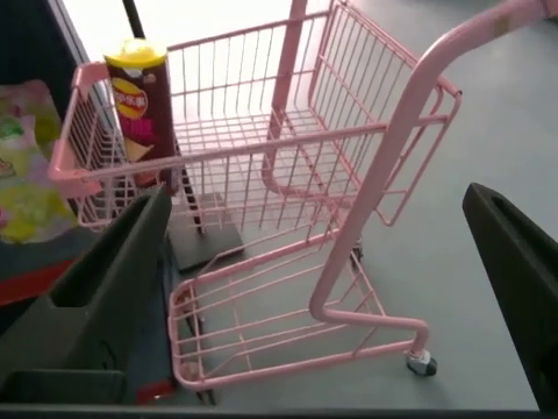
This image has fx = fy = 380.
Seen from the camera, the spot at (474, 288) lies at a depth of 116 centimeters.
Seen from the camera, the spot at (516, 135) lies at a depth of 170 centimeters.
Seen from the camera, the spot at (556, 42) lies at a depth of 226 centimeters.
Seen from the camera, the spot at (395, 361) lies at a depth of 102 centimeters.
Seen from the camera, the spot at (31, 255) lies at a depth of 62 centimeters.
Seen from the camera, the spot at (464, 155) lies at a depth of 160 centimeters.
